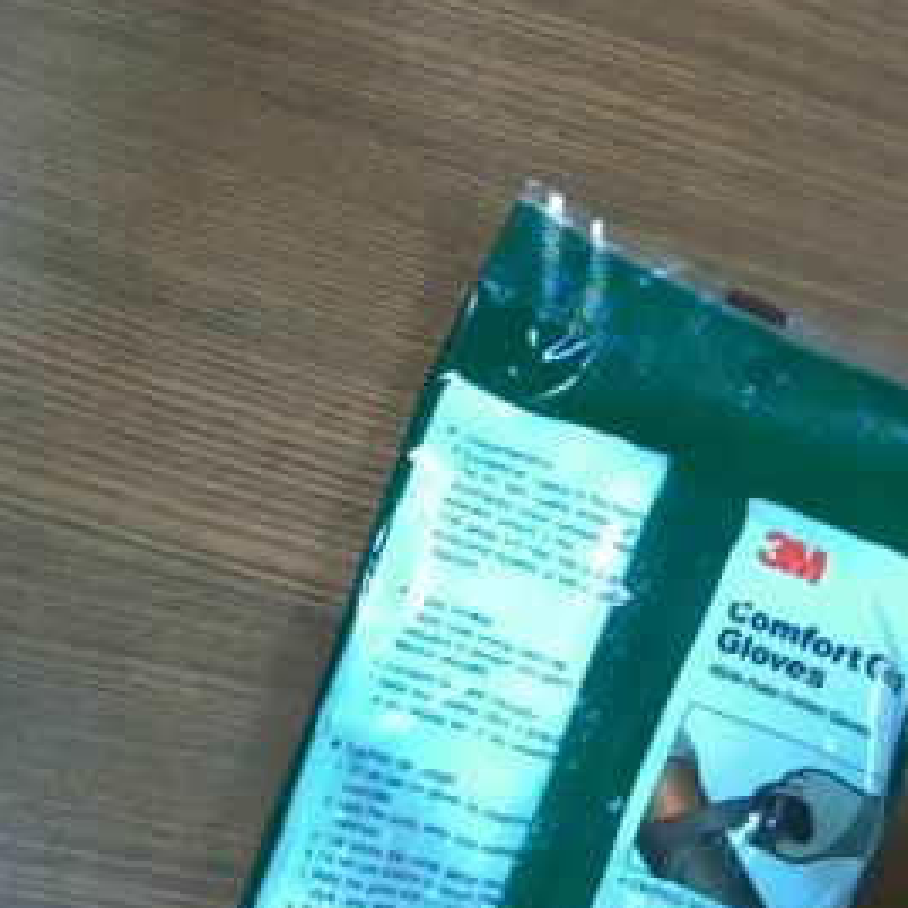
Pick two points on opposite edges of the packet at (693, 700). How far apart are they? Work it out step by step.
Physical span: about 13.0 cm
Opposite edges: (357, 578), (898, 775)
Span in the image = sqrt((898 - 357)^2 + (775 - 578)^2) = 576 px
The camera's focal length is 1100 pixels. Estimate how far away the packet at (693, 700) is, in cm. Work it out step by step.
Distance from the camera = focal length * physical span / span in the image = 1100 * 13.0 / 576 = 24.8 cm
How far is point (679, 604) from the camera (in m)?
0.236
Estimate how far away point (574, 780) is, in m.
0.232
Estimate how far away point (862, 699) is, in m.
0.244
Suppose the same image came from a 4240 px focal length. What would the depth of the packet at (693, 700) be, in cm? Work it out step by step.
Distance from the camera = focal length * physical span / span in the image = 4240 * 13.0 / 576 = 95.7 cm
